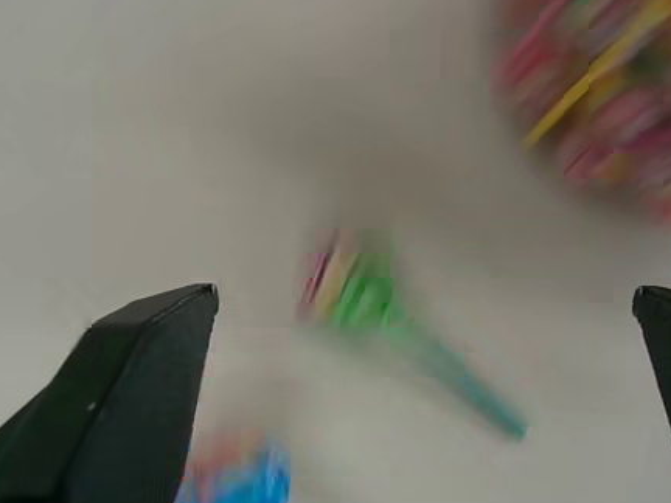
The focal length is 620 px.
The camera sees the green lollipop located at 358,298 at a depth of 16.2cm.
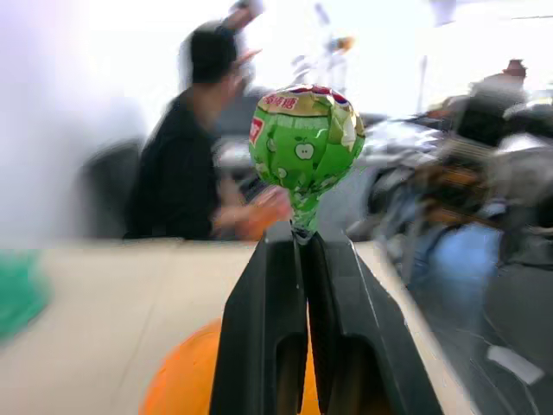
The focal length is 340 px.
The camera sees the green lollipop located at 304,143 at a depth of 8.0cm.
